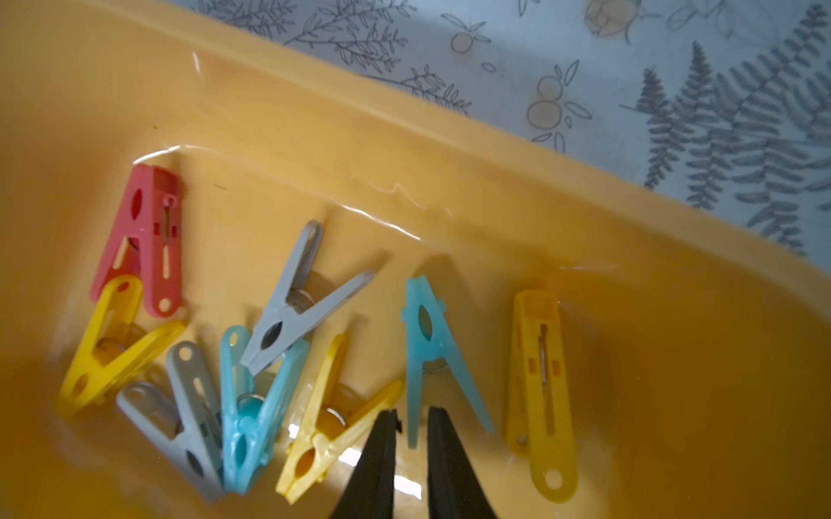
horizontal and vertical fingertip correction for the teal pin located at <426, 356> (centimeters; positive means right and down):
[0.5, -1.3]
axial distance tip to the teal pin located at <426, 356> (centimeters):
1.5
